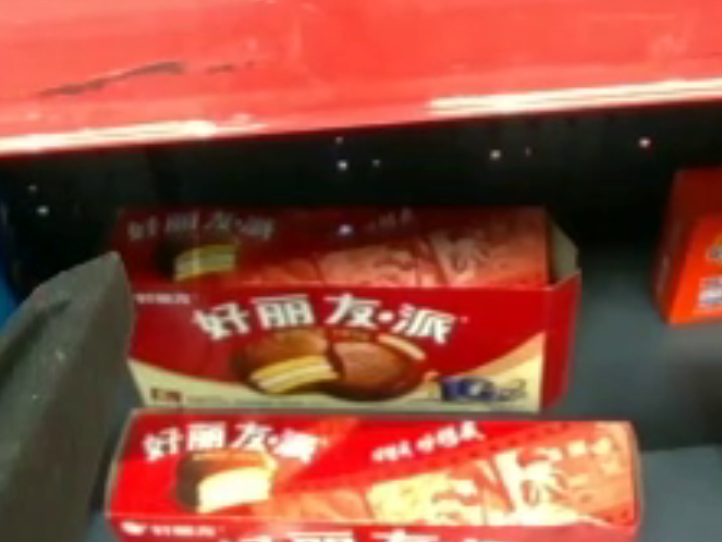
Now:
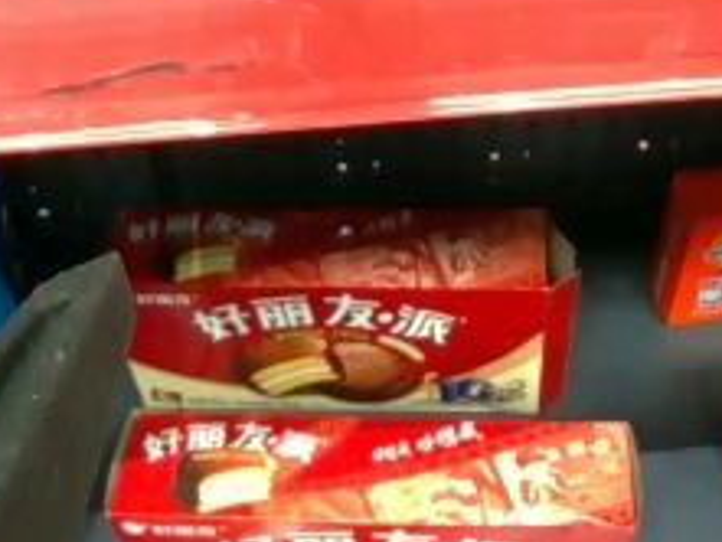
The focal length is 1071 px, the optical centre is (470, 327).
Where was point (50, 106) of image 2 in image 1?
[49, 106]
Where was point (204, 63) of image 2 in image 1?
[203, 64]
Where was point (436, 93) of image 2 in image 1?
[436, 94]
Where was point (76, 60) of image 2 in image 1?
[74, 61]
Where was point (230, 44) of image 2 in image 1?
[229, 44]
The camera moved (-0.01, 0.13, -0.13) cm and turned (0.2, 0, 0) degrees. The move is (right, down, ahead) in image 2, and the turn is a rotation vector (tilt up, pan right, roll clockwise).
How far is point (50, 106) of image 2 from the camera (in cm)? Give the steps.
Match in image 1: (49, 106)
Lens distortion: small
Corrected for the turn = (49, 106) rotated by (-0.2, 0, 0) degrees = (49, 110)
Parallax in y = 110 − 106 = 4 px, too small to triangulate
Depth ≈ 24.4 cm
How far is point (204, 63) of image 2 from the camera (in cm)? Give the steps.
Match in image 1: (203, 64)
Lens distortion: small
Corrected for the turn = (203, 64) rotated by (-0.2, 0, 0) degrees = (203, 68)
Parallax in y = 68 − 63 = 5 px, too small to triangulate
Depth ≈ 24.6 cm
